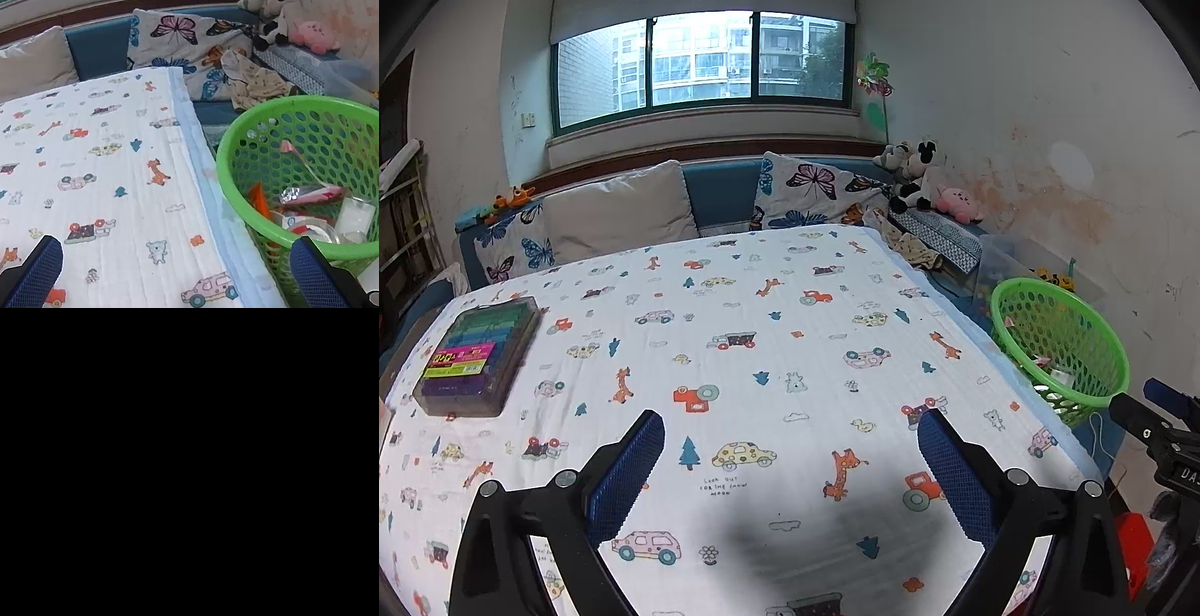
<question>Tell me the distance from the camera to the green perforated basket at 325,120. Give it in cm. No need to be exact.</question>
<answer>Roughly 40 cm from the viewpoint.</answer>
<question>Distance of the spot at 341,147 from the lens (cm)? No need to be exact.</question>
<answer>About 40 cm.</answer>
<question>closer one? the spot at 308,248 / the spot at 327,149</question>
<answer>The spot at 308,248 is closer to the camera.</answer>
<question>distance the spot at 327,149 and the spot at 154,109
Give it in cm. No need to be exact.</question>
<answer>I get 30 cm.</answer>
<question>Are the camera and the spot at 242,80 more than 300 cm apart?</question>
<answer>No</answer>
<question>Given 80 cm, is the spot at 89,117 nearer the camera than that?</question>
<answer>Yes</answer>
